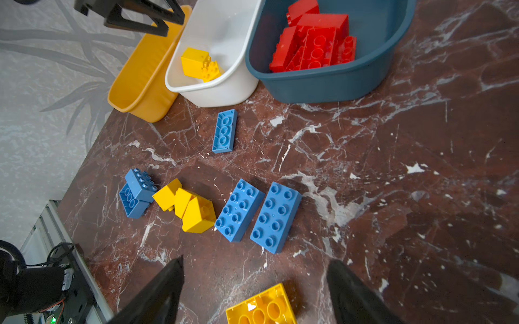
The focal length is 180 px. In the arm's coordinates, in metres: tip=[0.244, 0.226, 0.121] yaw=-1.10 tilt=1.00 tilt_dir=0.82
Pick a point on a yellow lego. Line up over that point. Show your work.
Yellow lego: pixel (265, 308)
Going straight down, the gripper lands at: (303, 261)
Offset right in the image: about -0.034 m
Offset up in the image: about -0.036 m
Image right, in the arm's axes = (cos(yaw), sin(yaw)) = (cos(-1.10), sin(-1.10)) = (0.454, -0.891)
Image up, in the arm's axes = (-sin(yaw), cos(yaw)) = (0.891, 0.454)
Move = offset right * image right + offset up * image up = -0.034 * (0.454, -0.891) + (-0.036) * (0.891, 0.454) = (-0.048, 0.014) m
New position = tip + move = (0.244, 0.226) + (-0.048, 0.014) = (0.196, 0.240) m
Distance to move = sqrt((-0.048)^2 + 0.014^2) = 0.050 m
Lined up already (within 0.02 m)? 0.050 >= 0.02, so no
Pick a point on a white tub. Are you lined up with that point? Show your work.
White tub: pixel (219, 28)
Going straight down, the gripper lands at: (303, 261)
Offset right in the image: about -0.121 m
Offset up in the image: about 0.419 m
Image right, in the arm's axes = (cos(yaw), sin(yaw)) = (cos(-1.10), sin(-1.10)) = (0.454, -0.891)
Image up, in the arm's axes = (-sin(yaw), cos(yaw)) = (0.891, 0.454)
Move = offset right * image right + offset up * image up = -0.121 * (0.454, -0.891) + 0.419 * (0.891, 0.454) = (0.318, 0.298) m
New position = tip + move = (0.244, 0.226) + (0.318, 0.298) = (0.562, 0.524) m
Distance to move = sqrt(0.318^2 + 0.298^2) = 0.436 m
Lined up (within 0.02 m)? 0.436 >= 0.02, so no
